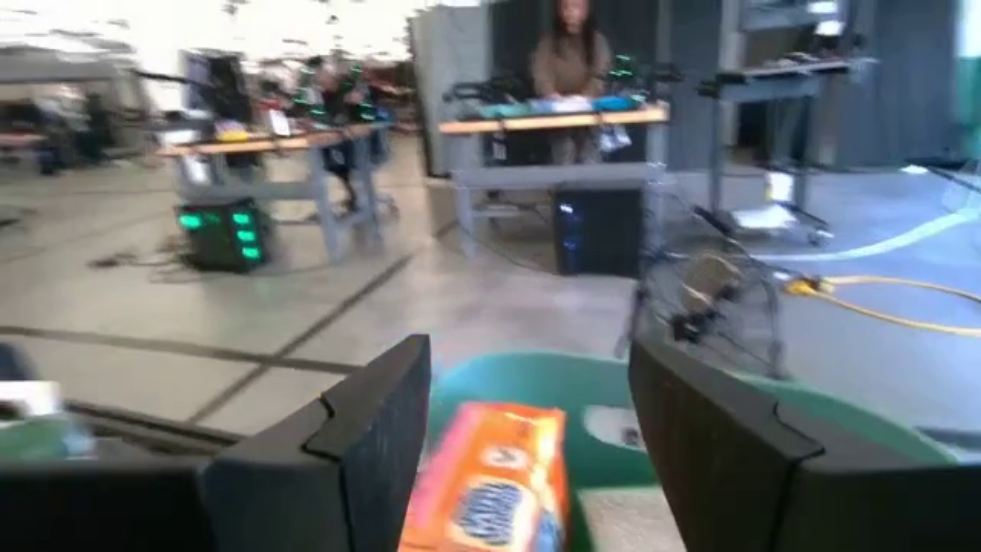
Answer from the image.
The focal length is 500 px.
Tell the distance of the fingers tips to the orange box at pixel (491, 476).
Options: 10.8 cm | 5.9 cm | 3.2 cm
5.9 cm
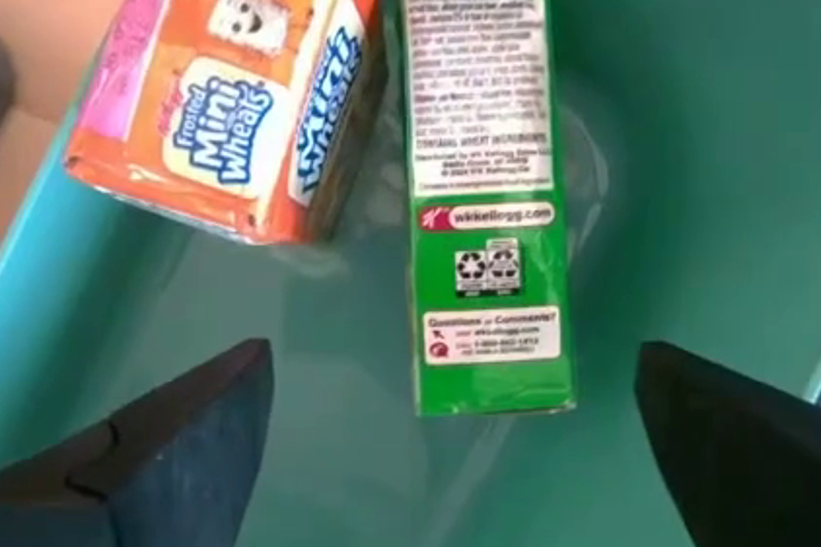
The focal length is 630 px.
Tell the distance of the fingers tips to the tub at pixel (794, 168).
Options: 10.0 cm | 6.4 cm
10.0 cm
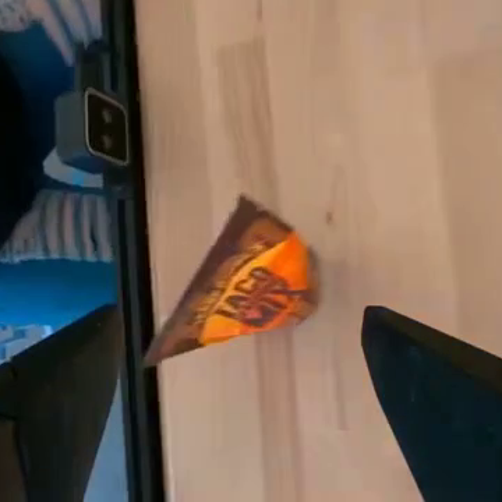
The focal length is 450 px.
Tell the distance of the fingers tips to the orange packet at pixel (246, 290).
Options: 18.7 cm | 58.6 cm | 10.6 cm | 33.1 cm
10.6 cm
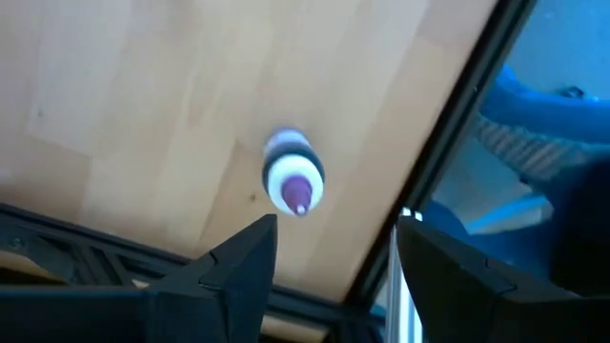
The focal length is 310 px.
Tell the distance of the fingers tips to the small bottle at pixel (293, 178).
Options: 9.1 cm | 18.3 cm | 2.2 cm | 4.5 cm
4.5 cm
